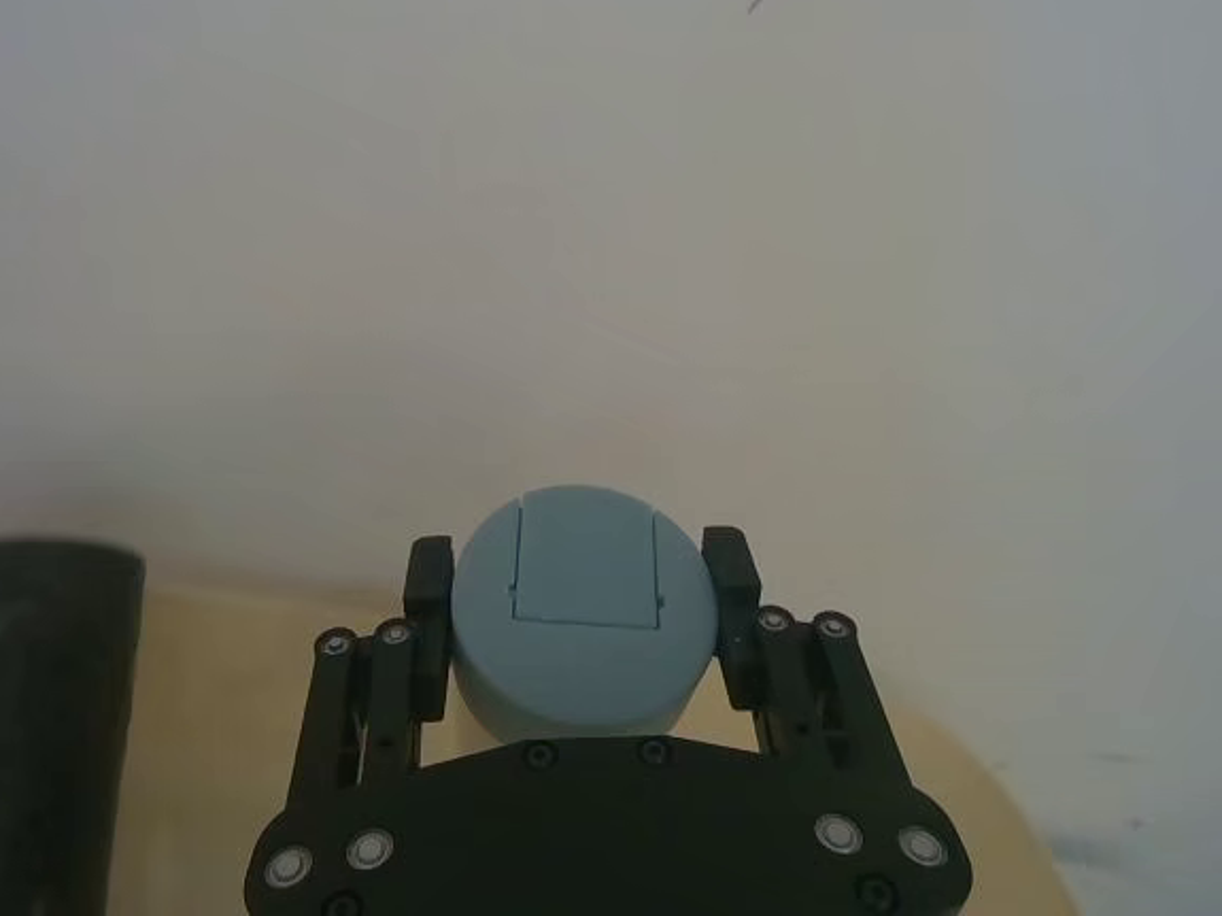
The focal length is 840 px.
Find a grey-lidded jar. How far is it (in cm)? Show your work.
Position in the image: (585, 608)
Edges: (454, 618), (713, 603)
Apparent size = sqrt((713 - 454)^2 + (618 - 603)^2) = 259 px
Real size ≈ 4.7 cm
Depth = focal length * real size / apparent size = 840 * 4.7 / 259 = 15.2 cm
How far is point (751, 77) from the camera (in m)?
0.16
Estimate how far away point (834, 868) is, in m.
0.10
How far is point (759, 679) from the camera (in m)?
0.14
